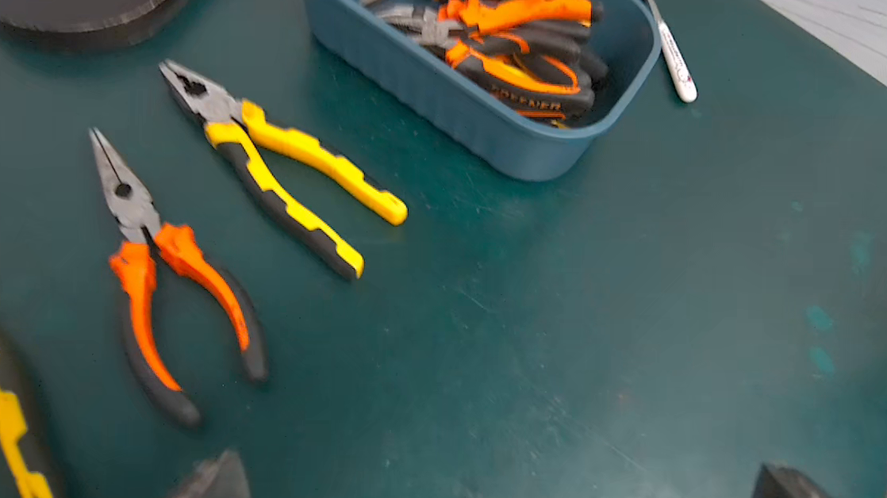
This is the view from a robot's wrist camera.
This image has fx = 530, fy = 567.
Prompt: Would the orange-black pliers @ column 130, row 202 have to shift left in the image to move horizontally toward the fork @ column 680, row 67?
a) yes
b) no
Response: b)

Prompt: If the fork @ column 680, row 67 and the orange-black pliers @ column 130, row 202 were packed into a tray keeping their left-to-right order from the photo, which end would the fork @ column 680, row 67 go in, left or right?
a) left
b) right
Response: b)

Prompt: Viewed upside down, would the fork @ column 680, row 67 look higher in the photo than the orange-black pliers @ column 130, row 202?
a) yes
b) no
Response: b)

